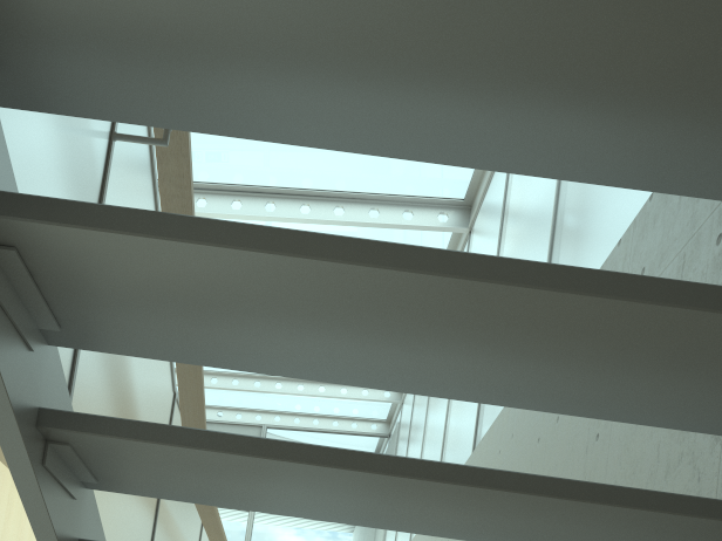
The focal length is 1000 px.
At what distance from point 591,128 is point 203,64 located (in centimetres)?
49

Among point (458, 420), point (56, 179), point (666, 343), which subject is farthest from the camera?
point (458, 420)

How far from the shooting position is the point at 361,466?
1831mm

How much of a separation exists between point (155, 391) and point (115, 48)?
196cm

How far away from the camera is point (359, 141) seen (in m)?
1.50

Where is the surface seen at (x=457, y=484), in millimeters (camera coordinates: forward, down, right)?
(1832, 374, 182)

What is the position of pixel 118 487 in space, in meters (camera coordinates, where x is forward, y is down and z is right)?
(2.20, 0.46, -0.54)

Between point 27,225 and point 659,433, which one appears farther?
point 659,433

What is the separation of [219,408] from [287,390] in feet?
6.55

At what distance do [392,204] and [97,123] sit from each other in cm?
726

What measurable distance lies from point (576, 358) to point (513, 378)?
0.14 m

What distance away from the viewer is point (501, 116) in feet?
4.65

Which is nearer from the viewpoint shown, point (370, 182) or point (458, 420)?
point (458, 420)

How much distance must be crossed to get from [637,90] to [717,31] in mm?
119

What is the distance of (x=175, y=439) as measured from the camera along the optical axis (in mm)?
1829

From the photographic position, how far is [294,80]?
55.0 inches

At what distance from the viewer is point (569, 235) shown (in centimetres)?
515

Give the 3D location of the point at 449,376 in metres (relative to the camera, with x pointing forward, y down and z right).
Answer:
(1.79, 0.18, 0.16)

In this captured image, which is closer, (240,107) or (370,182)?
(240,107)

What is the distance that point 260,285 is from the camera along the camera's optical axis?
155 cm

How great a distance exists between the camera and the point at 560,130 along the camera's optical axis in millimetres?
1429

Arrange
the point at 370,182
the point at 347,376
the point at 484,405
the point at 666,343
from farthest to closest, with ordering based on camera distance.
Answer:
1. the point at 370,182
2. the point at 484,405
3. the point at 347,376
4. the point at 666,343

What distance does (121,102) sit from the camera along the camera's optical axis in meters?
1.48
